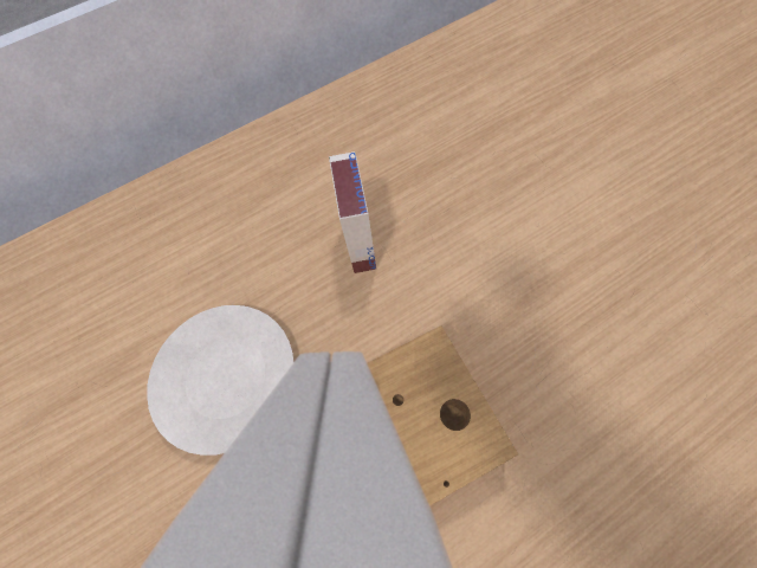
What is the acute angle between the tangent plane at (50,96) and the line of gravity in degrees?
0
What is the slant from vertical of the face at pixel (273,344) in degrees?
73
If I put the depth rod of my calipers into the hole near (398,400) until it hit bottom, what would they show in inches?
0.7
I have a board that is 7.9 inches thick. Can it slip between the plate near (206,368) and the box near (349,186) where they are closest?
No
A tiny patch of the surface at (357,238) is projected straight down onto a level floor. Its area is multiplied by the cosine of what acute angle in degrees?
90
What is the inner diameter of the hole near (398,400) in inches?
0.4
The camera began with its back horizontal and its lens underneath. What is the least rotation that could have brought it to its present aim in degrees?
24
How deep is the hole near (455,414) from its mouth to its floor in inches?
1.7
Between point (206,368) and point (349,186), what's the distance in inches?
9.1
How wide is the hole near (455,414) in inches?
1.0
